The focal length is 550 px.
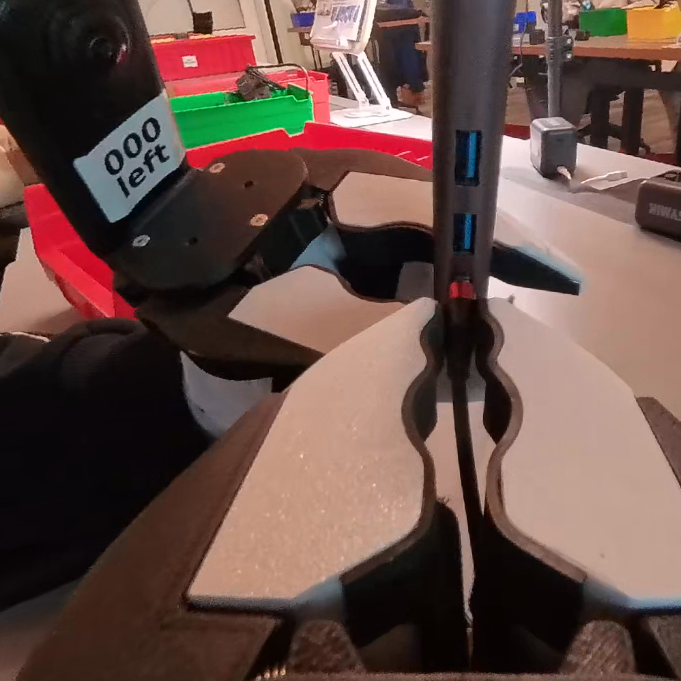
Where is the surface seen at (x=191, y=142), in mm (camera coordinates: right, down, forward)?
(-190, -278, 841)

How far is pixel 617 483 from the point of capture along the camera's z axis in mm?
72

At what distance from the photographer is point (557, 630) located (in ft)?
0.22

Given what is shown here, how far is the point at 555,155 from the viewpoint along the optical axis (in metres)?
0.66

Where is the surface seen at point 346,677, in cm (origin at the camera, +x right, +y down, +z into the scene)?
(0.1, 3.2, 5.4)

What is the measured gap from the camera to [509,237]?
15.5cm

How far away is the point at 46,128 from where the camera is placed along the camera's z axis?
0.17m

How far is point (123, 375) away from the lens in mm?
280

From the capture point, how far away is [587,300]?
1.326 ft

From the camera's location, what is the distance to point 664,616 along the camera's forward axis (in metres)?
0.06

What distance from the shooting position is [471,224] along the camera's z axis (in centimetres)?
12.3
